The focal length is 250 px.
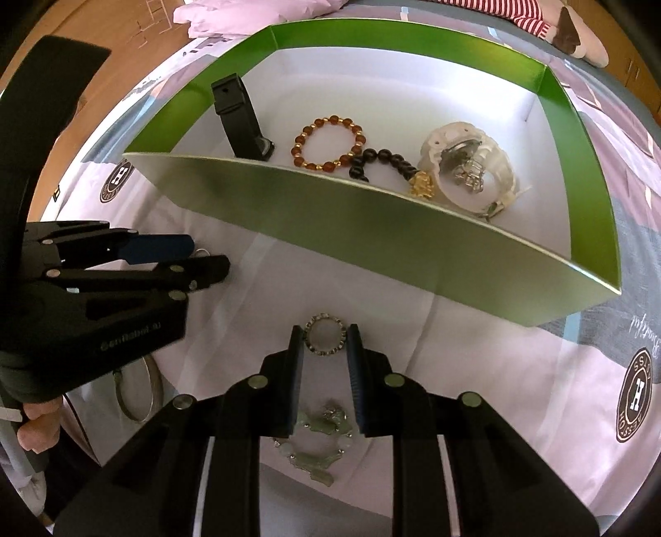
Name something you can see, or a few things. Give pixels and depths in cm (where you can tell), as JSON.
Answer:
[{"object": "green box", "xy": [289, 223], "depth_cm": 12.2}, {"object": "studded ring", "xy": [325, 335]}, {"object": "jade bracelet", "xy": [318, 446]}]

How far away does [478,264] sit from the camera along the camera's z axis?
8.0cm

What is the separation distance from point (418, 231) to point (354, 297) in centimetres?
6.2

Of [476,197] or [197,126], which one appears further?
[197,126]

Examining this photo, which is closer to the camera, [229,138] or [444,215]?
[444,215]

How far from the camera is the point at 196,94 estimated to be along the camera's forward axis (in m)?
0.151

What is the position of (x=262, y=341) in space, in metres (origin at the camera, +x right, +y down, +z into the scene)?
(-0.035, 0.040, 0.133)

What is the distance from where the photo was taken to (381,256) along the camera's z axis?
0.113 m

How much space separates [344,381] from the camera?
11.9 centimetres

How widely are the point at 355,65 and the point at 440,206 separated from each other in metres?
0.227

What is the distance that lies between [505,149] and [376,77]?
14.2 cm

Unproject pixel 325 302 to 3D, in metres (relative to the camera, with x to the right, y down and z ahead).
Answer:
(0.000, 0.017, 0.135)

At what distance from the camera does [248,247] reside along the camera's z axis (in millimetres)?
156

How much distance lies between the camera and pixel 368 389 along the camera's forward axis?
0.236 feet

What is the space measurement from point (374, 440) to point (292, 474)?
4.9 centimetres

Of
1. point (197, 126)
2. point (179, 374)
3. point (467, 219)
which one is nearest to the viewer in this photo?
point (467, 219)

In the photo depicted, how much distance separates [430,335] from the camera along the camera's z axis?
11.9cm

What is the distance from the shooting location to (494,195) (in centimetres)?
13.8
